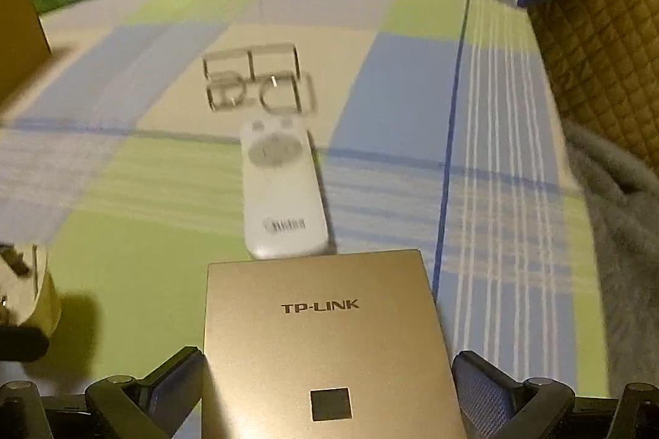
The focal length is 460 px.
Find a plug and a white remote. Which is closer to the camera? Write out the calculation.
Plug: at (10, 291), depth ≈ 17.4 cm
White remote: at (280, 191), depth ≈ 24.7 cm
Depths: 17.4 < 24.7
Closer: plug
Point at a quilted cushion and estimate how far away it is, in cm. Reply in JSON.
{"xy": [653, 24], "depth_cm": 46.0}
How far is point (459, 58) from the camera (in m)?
0.358
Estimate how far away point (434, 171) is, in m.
0.272
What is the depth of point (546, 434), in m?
0.071
